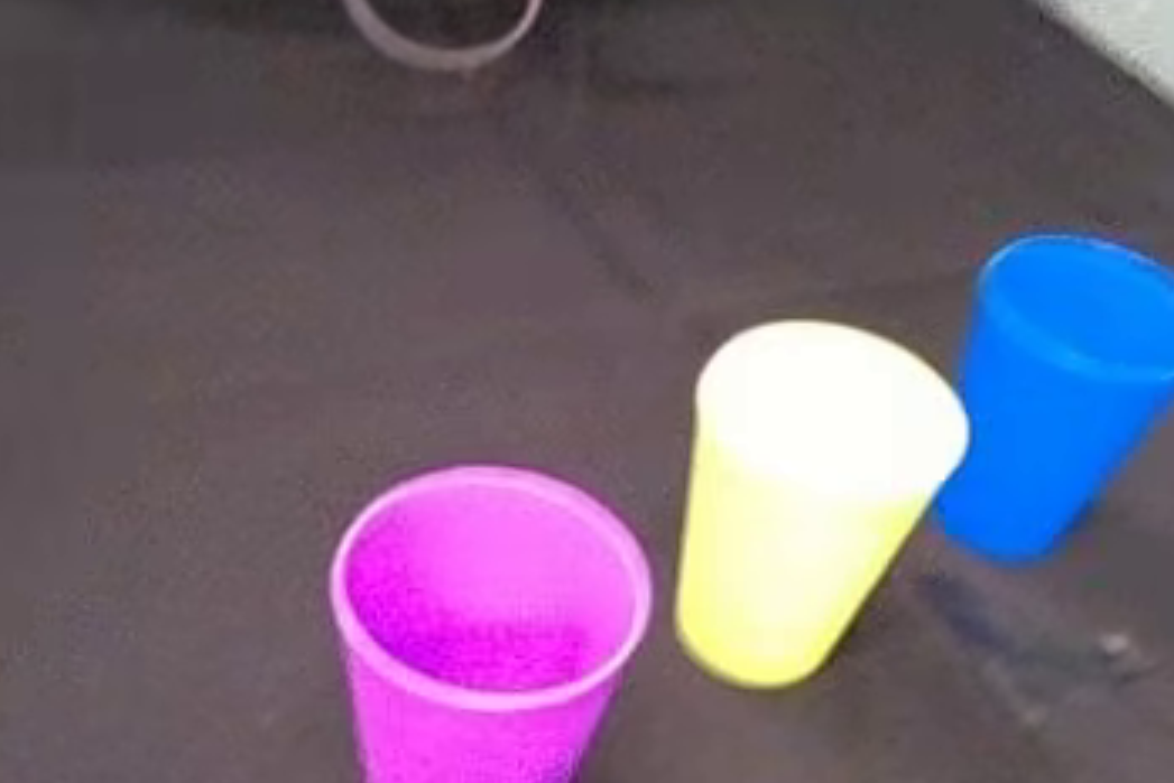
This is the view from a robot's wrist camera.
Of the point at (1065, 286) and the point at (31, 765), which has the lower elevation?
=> The point at (31, 765).
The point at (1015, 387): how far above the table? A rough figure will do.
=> 0.06 m.
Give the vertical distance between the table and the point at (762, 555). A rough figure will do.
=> 0.05 m.
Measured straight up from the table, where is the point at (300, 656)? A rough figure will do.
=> 0.00 m.
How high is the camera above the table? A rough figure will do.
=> 0.28 m.
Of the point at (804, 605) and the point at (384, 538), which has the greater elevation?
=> The point at (384, 538).
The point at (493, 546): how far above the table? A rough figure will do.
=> 0.07 m.
